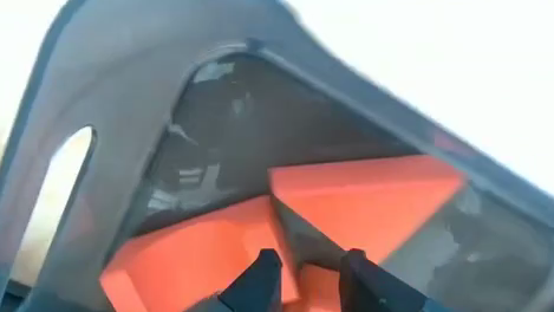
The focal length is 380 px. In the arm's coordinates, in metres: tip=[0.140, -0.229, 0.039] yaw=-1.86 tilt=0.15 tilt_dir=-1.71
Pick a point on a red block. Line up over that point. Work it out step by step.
Red block: pixel (178, 262)
Spot straight below the gripper: (278, 218)
Offset right in the image ~ -0.038 m
Offset up in the image ~ -0.009 m
Image right, in the arm's axes = (cos(yaw), sin(yaw)) = (cos(-1.86), sin(-1.86)) = (-0.285, -0.958)
Image up, in the arm's axes = (-sin(yaw), cos(yaw)) = (0.958, -0.285)
Move = offset right * image right + offset up * image up = -0.038 * (-0.285, -0.958) + (-0.009) * (0.958, -0.285) = (0.002, 0.039) m
Goal = tip + move = (0.140, -0.229) + (0.002, 0.039) = (0.142, -0.190) m
Distance to move = sqrt(0.002**2 + 0.039**2) = 0.039 m
Lined up before moving (within 0.02 m)? 0.039 >= 0.02, so no
